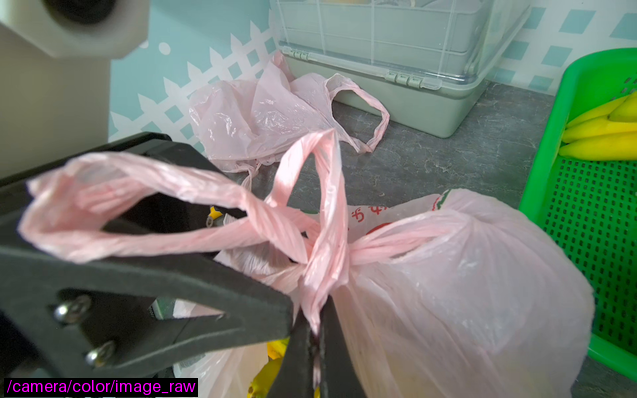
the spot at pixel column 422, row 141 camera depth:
41.1 cm.
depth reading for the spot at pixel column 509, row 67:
45.2 cm.
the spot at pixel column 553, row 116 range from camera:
26.7 cm.
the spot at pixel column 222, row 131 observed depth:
43.2 cm.
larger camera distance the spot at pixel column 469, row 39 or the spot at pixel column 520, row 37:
The spot at pixel column 520, row 37.
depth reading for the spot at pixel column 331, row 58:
42.9 cm.
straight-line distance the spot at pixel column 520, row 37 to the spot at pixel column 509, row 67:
5.2 cm.
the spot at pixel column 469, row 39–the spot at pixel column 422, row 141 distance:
16.2 cm.
